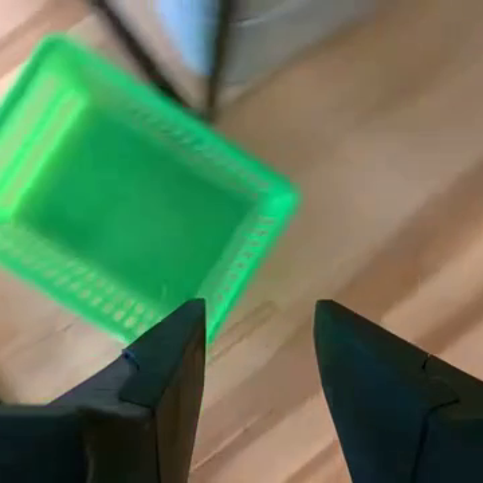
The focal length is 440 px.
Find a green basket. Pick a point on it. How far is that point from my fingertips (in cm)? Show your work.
Where the fingertips would meet: pixel (269, 321), depth ≈ 11.0 cm
Green basket: pixel (112, 220), depth ≈ 27.0 cm
Forward = object depth - fingertip depth = 27.0 - 11.0 = 16.0 cm
Right of the fingertips ≈ -8.3 cm
Down from the fingertips ≈ -3.4 cm
Total distance = sqrt(forward^2 + right^2 + down^2) = sqrt(16.0^2 + (-8.3)^2 + (-3.4)^2) = 18.3 cm
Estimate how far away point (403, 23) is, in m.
0.279
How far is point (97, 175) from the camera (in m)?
0.269
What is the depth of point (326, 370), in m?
0.096
